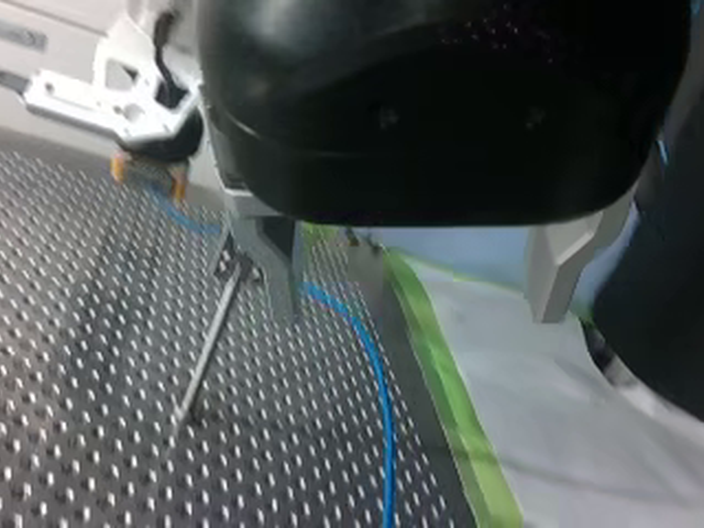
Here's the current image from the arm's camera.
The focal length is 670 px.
From where the picture was taken, point <84, 436> is about 37.5 centimeters away.
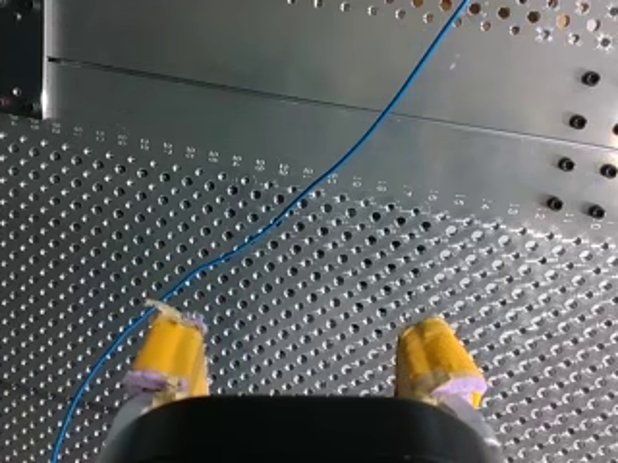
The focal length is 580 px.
From where the picture was taken, point <26, 122> is about 49.8 centimeters away.
